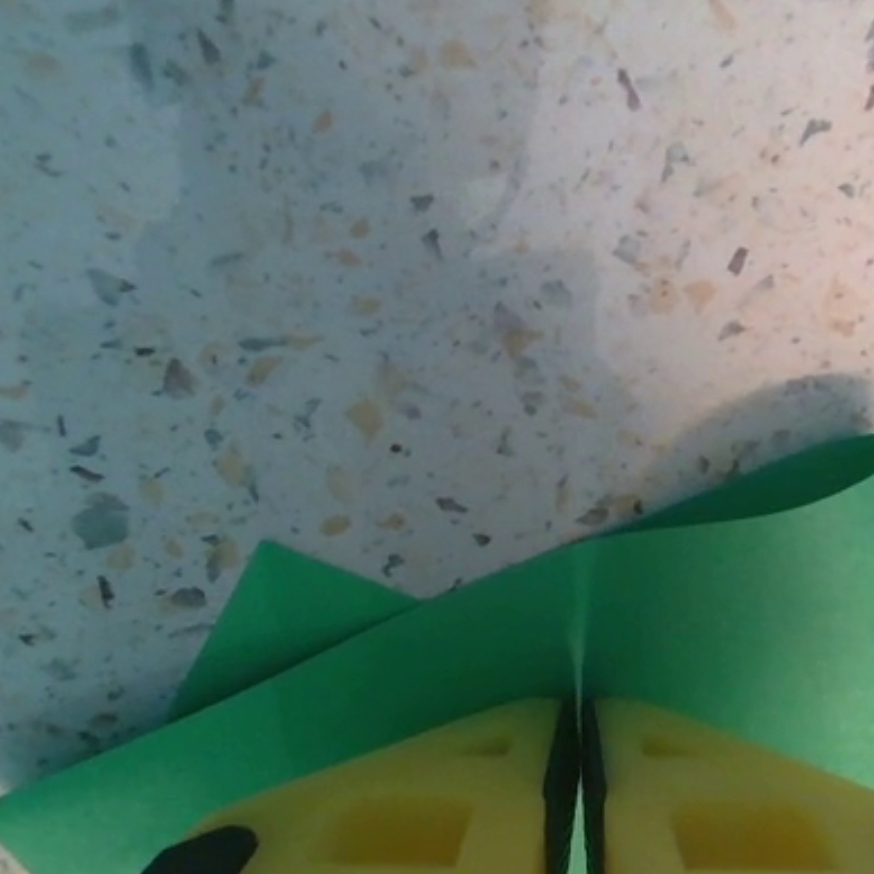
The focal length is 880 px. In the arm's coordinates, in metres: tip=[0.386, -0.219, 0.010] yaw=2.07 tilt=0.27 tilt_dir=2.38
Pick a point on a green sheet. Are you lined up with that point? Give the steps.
Green sheet: at (771, 607)
Spot straight below the gripper: (575, 737)
Error right in the picture ≈ 0.018 m
Error up in the picture ≈ 0.018 m
Picture right, in the arm's axes = (cos(yaw), sin(yaw)) = (cos(2.07), sin(2.07)) = (-0.479, 0.878)
Picture up, in the arm's axes = (-sin(yaw), cos(yaw)) = (-0.878, -0.479)
Move = error right · picture right + error up · picture up = 0.018 · (-0.479, 0.878) + 0.018 · (-0.878, -0.479) = (-0.024, 0.007) m
New position = tip + move = (0.386, -0.219) + (-0.024, 0.007) = (0.362, -0.212) m
Distance to move = √((-0.024)² + 0.007²) = 0.025 m
Lined up (within 0.02 m)? 0.025 ≥ 0.02, so no
